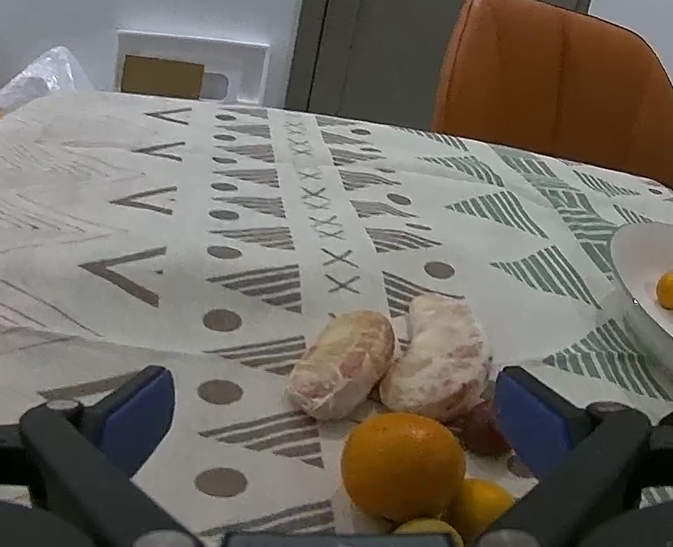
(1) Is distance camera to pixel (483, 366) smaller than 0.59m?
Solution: Yep
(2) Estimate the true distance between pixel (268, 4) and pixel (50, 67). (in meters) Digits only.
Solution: 0.65
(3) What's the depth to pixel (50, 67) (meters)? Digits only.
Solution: 1.42
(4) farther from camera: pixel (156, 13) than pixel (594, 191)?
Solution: Yep
